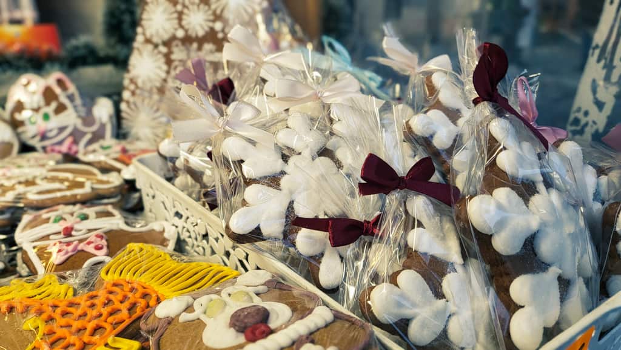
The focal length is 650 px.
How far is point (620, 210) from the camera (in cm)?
37.1
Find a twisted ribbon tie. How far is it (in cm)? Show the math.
Pixel: (490, 82)
Edges: (482, 47), (546, 149)
Size in pixels = √((546 - 482)² + (149 - 47)²) = 120 px
Physical size ≈ 7.0 cm
Distance from the camera = focal length · physical size / size in pixels = 650 · 7.0 / 120 = 37.9 cm
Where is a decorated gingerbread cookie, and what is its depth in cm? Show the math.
Pixel: (82, 236)
Edges: (17, 242), (174, 229)
Size in pixels = √((174 - 17)² + (242 - 229)²) = 158 px
Physical size ≈ 11.6 cm
Distance from the camera = focal length · physical size / size in pixels = 650 · 11.6 / 158 = 47.7 cm
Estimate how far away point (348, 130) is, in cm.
41.3
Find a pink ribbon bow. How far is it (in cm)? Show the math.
Pixel: (533, 113)
Edges: (517, 79), (555, 141)
Size in pixels = √((555 - 517)² + (141 - 79)²) = 73 px
Physical size ≈ 4.8 cm
Distance from the camera = focal length · physical size / size in pixels = 650 · 4.8 / 73 = 42.7 cm
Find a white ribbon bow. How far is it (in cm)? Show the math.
Pixel: (217, 121)
Edges: (173, 122), (273, 135)
Size in pixels = √((273 - 173)² + (135 - 122)²) = 101 px
Physical size ≈ 6.4 cm
Distance from the camera = focal length · physical size / size in pixels = 650 · 6.4 / 101 = 41.2 cm
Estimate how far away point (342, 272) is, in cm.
37.8
